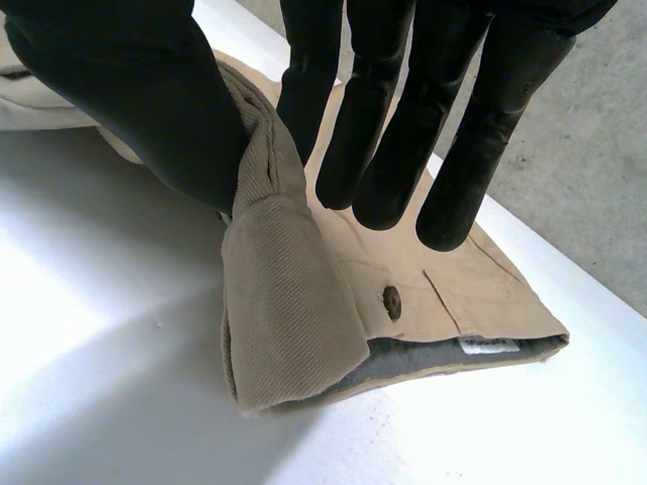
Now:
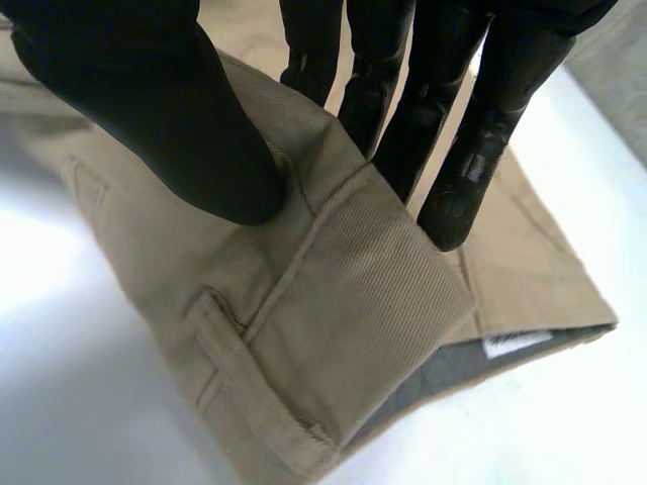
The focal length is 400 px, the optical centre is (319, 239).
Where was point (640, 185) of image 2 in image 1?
[494, 213]
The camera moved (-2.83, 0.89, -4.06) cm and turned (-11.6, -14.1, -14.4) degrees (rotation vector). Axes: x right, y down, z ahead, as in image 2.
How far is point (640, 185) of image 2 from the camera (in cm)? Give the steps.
Match in image 1: (494, 213)
Lens distortion: small
Without the rotation = (494, 213) rotated by (11.6, 14.1, 14.4) degrees = (647, 187)
Parallax in x = 647 − 640 = 7 px, too small to triangulate
Depth ≈ 58.2 cm
